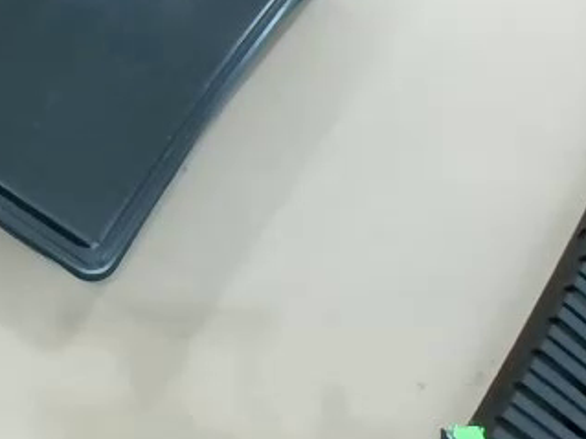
Can you tell how far pixel x=450, y=234 is from the camera (cm)? Answer: Estimated at 27.4 cm.
distance from camera to pixel x=447, y=315 (cm)? Answer: The depth is 26.6 cm.
I want to know how far pixel x=390, y=395 is from the camera. Measure in cm. Answer: 25.4 cm from the camera.
Say the depth of pixel x=585, y=190. Measure in cm. Answer: Approximately 29.5 cm.
Estimate the camera's range to pixel x=2, y=289. Measure in cm. Answer: It's roughly 23.3 cm from the lens.
Find the distance between pixel x=285, y=2 and the camera. Measure in cm. Answer: I'd say 24.9 cm.
